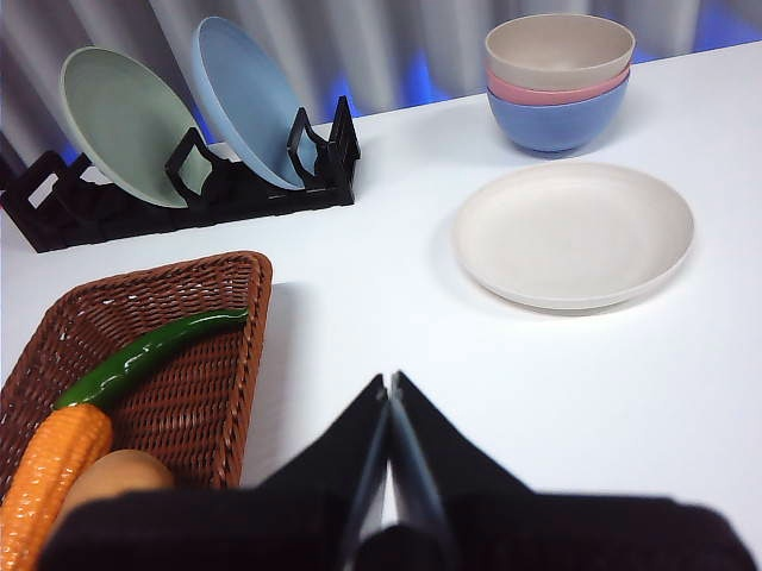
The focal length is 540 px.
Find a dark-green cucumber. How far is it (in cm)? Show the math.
Location: (144, 355)
Edge pixels: (137, 338), (157, 369)
Size in the image = sqrt((157 - 137)^2 + (369 - 338)^2) = 37 px
Real size: about 3.0 cm
Depth = focal length * real size / size in the image = 540 * 3.0 / 37 = 43.8 cm
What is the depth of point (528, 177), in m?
0.544
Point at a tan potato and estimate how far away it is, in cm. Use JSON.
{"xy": [113, 477], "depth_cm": 30.9}
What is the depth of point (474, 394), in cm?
39.1
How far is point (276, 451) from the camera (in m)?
0.385
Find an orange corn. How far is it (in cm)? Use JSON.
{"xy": [48, 470], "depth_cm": 32.5}
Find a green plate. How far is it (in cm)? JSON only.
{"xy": [120, 119], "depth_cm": 60.8}
